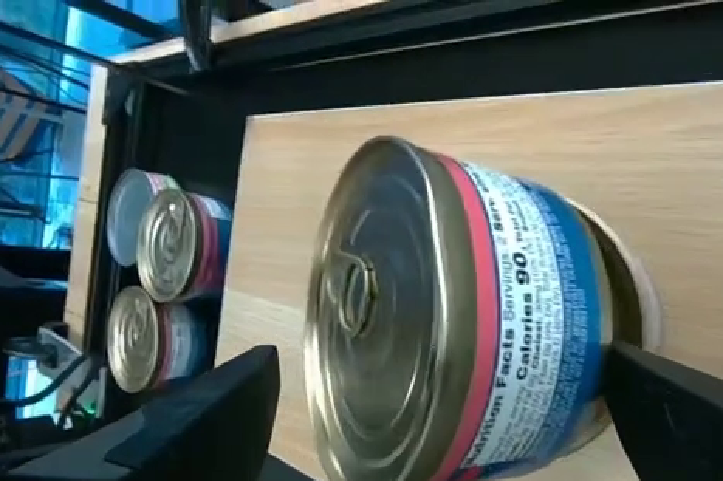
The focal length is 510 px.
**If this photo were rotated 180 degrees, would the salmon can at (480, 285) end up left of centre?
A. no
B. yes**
B

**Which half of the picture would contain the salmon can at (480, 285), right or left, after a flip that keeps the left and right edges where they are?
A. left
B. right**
B

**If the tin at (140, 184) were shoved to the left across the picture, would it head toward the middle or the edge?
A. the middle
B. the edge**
B

